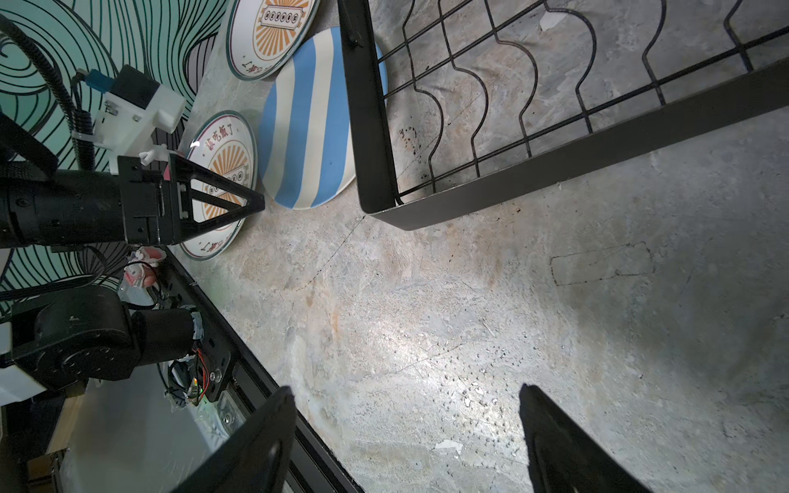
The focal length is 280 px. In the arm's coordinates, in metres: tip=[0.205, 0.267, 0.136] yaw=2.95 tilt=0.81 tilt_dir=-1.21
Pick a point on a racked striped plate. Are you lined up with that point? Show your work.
Racked striped plate: at (305, 151)
Going straight down, the gripper lands at: (487, 347)
Offset right in the picture ≈ -0.196 m
Offset up in the picture ≈ 0.195 m
Picture right, in the arm's axes = (cos(yaw), sin(yaw)) = (cos(2.95), sin(2.95)) = (-0.982, 0.190)
Picture up, in the arm's axes = (-sin(yaw), cos(yaw)) = (-0.190, -0.982)
Move = offset right × picture right + offset up × picture up = -0.196 × (-0.982, 0.190) + 0.195 × (-0.190, -0.982) = (0.155, -0.229) m
Target = tip + move = (0.205, 0.267) + (0.155, -0.229) = (0.360, 0.038) m
Length of the move = √(0.155² + (-0.229)²) = 0.277 m
Lined up (within 0.02 m)? 0.277 ≥ 0.02, so no
